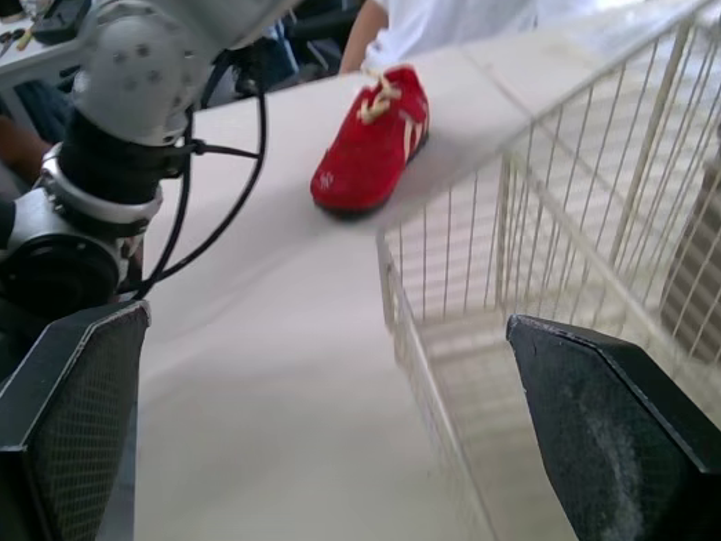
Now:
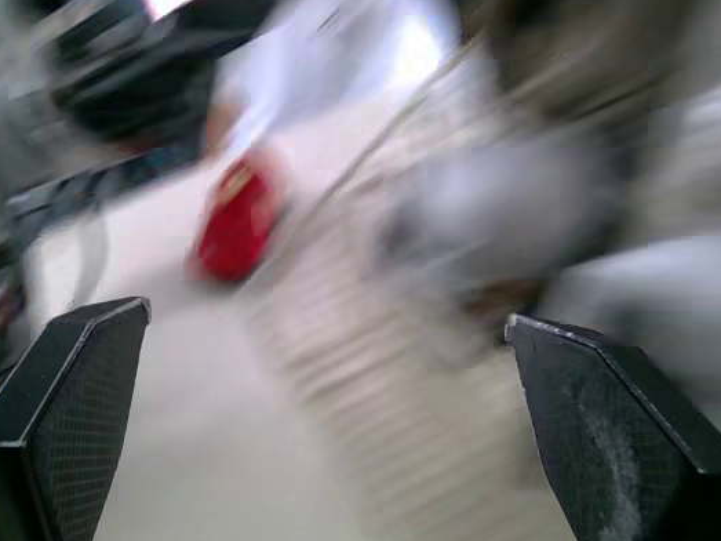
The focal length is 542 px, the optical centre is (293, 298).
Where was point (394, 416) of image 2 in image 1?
hidden
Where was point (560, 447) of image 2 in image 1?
on the gripper
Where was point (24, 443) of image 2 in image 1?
on the gripper
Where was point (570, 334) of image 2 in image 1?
on the gripper
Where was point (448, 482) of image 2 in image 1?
hidden
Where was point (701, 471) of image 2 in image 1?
on the gripper
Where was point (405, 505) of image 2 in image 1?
[532, 507]
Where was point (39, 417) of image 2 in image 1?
on the gripper
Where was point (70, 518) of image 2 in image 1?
on the gripper
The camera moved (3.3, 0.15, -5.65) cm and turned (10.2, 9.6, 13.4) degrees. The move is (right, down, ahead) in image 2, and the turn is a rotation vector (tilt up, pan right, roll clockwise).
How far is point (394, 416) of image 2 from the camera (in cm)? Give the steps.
In image 1: hidden, so can't triangulate
Depth by eye ≈ 35.9 cm
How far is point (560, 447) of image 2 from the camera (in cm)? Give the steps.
In image 1: it moves with the camera, so can't triangulate
Depth by eye ≈ 8.4 cm
